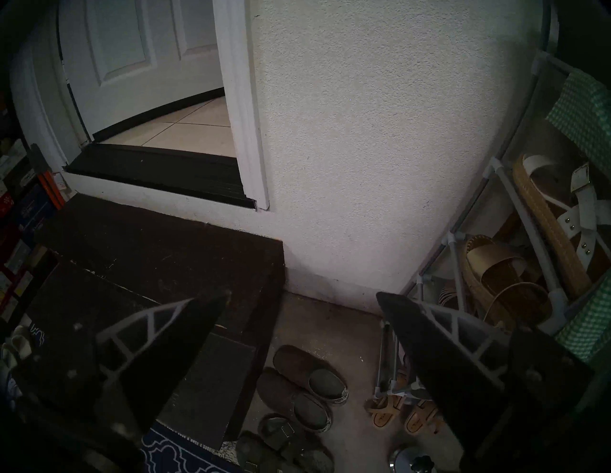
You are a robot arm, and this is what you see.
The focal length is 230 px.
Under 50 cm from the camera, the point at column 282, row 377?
Nope.
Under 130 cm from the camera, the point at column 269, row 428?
Yep.
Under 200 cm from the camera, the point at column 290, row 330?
Yep.
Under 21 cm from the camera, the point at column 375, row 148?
Nope.
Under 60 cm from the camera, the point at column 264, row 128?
Yep.
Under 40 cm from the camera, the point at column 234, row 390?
Nope.
